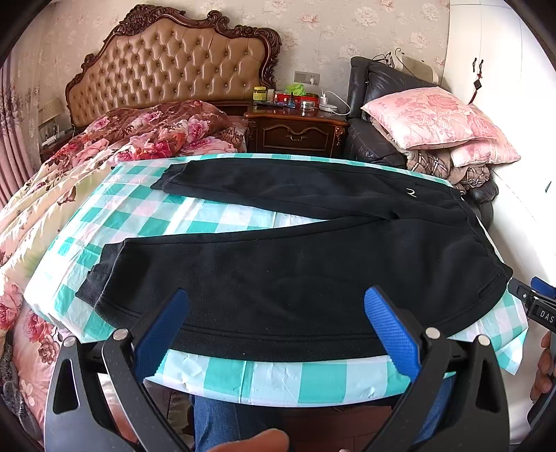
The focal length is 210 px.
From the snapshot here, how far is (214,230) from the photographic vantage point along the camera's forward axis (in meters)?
0.379

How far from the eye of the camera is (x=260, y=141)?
3.722 ft

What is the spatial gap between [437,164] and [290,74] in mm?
1111

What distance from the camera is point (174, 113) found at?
40.25 inches

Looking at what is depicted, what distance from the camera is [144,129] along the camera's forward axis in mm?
921

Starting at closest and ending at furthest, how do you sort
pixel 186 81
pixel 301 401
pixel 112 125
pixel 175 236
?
pixel 301 401 → pixel 175 236 → pixel 112 125 → pixel 186 81

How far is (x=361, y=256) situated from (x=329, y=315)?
4.82 inches

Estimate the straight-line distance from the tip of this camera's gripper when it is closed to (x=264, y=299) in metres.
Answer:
0.158

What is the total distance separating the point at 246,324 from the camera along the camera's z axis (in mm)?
249

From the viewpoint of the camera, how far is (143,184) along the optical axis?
49.4cm

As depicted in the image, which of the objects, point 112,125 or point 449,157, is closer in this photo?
point 449,157

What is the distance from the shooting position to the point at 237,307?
0.872 ft

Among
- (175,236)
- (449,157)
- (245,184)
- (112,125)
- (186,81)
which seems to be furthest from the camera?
(186,81)

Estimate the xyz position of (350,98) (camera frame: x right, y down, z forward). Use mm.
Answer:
(455, -810, 1094)

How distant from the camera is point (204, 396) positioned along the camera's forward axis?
0.631 feet

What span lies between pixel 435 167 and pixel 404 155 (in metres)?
0.168

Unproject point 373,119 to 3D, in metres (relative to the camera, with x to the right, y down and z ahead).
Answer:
(0.511, -0.582, 0.946)

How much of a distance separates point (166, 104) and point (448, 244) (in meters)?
1.602

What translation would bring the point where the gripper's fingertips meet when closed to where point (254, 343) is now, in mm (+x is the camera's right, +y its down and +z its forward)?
(-27, 103, 101)

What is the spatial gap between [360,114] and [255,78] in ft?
2.349

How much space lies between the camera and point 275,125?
3.509ft

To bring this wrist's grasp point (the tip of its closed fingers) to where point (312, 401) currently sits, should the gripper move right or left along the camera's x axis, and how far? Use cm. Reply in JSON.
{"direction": "right", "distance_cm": 4.2}

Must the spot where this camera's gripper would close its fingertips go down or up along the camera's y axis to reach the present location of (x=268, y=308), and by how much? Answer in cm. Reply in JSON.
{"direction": "down", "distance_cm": 6.9}

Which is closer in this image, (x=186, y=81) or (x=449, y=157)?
(x=449, y=157)

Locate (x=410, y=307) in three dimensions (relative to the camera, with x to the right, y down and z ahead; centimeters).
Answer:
(20.0, 11.7, 26.0)

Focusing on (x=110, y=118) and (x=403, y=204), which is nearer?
(x=403, y=204)

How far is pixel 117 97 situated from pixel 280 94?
1368 mm
